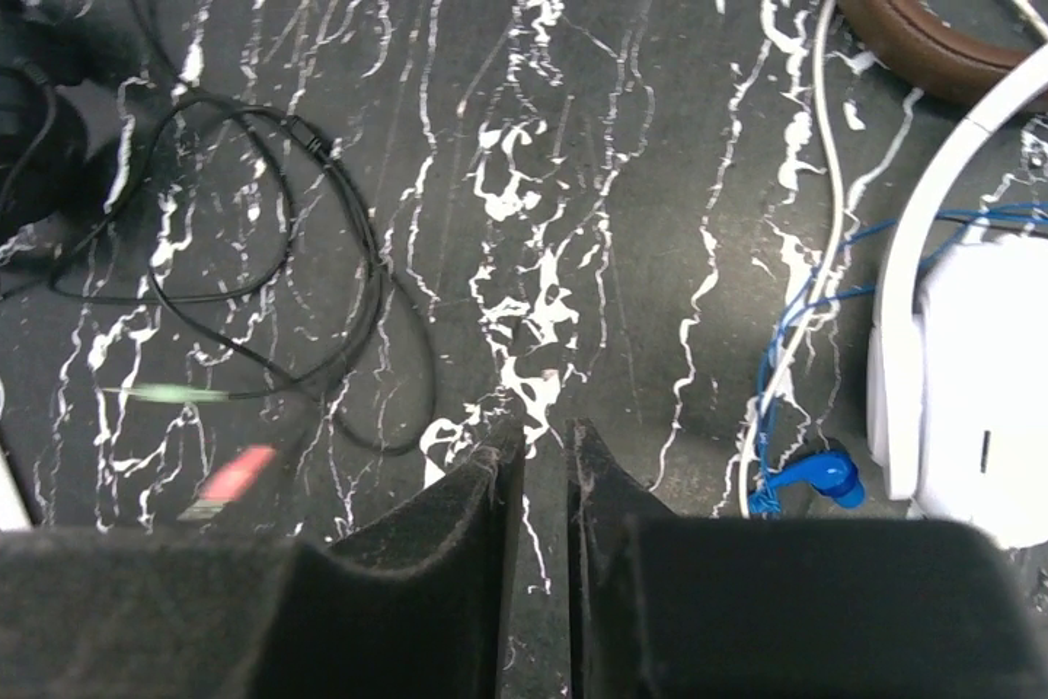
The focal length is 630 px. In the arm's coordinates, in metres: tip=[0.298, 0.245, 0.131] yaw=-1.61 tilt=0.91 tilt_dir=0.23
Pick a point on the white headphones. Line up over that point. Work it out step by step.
White headphones: pixel (977, 357)
Where the gripper would land: (642, 395)
Gap right in the picture ≈ 0.102 m
Gap up in the picture ≈ 0.017 m
Picture right, in the arm's axes = (cos(yaw), sin(yaw)) = (cos(-1.61), sin(-1.61)) = (-0.039, -0.999)
Picture up, in the arm's axes = (-sin(yaw), cos(yaw)) = (0.999, -0.039)
Move = gap right · picture right + gap up · picture up = 0.102 · (-0.039, -0.999) + 0.017 · (0.999, -0.039) = (0.013, -0.103) m
Target = tip + move = (0.298, 0.245) + (0.013, -0.103) = (0.311, 0.142) m
Distance to move = √(0.013² + (-0.103)²) = 0.104 m
Lined up to begin with (within 0.02 m)? 0.104 ≥ 0.02, so no
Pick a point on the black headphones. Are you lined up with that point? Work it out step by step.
Black headphones: pixel (21, 131)
Where the gripper would land: (642, 395)
Gap right in the picture ≈ -0.289 m
Gap up in the picture ≈ 0.123 m
Picture right, in the arm's axes = (cos(yaw), sin(yaw)) = (cos(-1.61), sin(-1.61)) = (-0.039, -0.999)
Picture up, in the arm's axes = (-sin(yaw), cos(yaw)) = (0.999, -0.039)
Move = gap right · picture right + gap up · picture up = -0.289 · (-0.039, -0.999) + 0.123 · (0.999, -0.039) = (0.134, 0.284) m
Target = tip + move = (0.298, 0.245) + (0.134, 0.284) = (0.432, 0.529) m
Distance to move = √(0.134² + 0.284²) = 0.314 m
Lined up (within 0.02 m)? 0.314 ≥ 0.02, so no
